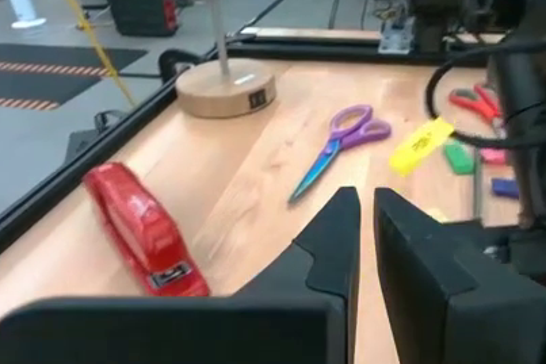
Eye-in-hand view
Want to know: the purple-teal scissors or the blue eraser seen at 506,190, nearer the gripper tips?
A) the blue eraser
B) the purple-teal scissors
Answer:
A)
Which direction, left or right, aligns the end effector with the green eraser seen at 461,160?
A) right
B) left
Answer:
A)
How much lateral travel brings the tool tip in line with the pink eraser seen at 493,160?
A) left: 17 cm
B) right: 17 cm
Answer:
B)
